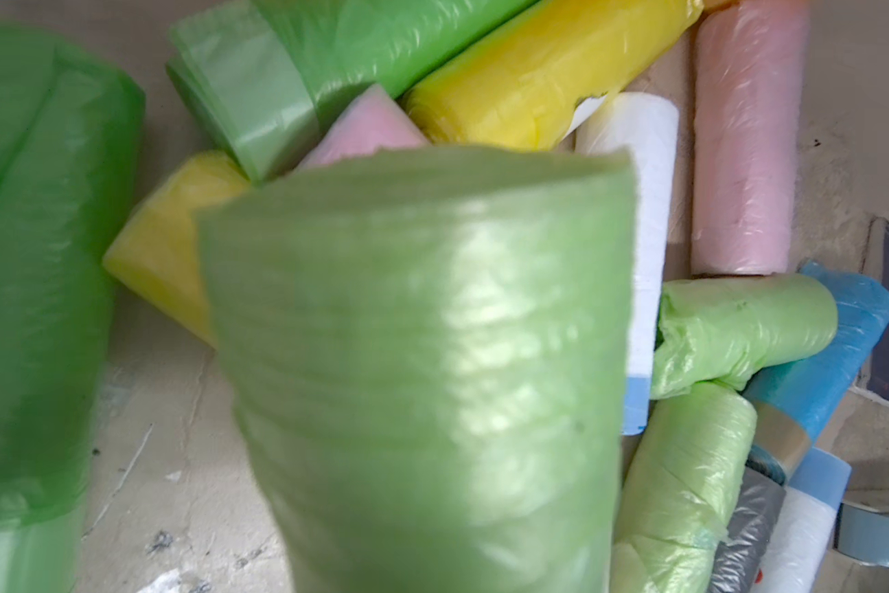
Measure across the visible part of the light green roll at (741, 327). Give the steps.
Real size ≈ 5.1 cm
Edge pixels: (738, 277), (746, 382)
Size in the image = √((746 - 738)² + (382 - 277)²) = 105 px
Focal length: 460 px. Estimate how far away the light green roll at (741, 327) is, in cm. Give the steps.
Distance = focal length × real size / size in the image = 460 × 5.1 / 105 = 22.3 cm
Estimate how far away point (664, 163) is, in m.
0.210
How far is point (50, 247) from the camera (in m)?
0.115
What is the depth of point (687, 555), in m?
0.222
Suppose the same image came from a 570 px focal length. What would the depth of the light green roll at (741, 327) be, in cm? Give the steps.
Distance = focal length × real size / size in the image = 570 × 5.1 / 105 = 27.7 cm
